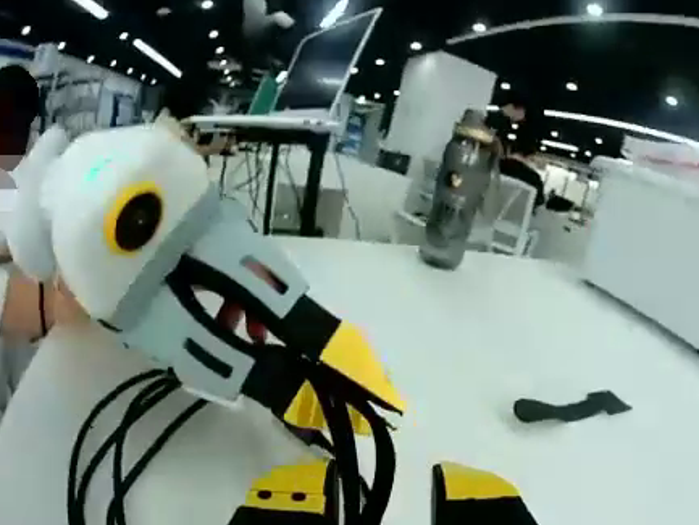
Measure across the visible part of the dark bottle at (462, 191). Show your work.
True size ≈ 7.6 cm
Edge pixels: (436, 181), (484, 200)
Apparent size = √((484 − 436)² + (200 − 181)²) = 52 px
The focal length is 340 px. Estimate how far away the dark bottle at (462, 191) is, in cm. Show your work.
Depth = focal length × true size / apparent size = 340 × 7.6 / 52 = 49.7 cm
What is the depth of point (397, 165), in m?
4.441
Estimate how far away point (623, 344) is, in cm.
39.5
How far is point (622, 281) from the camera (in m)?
0.569
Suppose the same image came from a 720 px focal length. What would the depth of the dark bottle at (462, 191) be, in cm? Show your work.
Depth = focal length × true size / apparent size = 720 × 7.6 / 52 = 105.2 cm
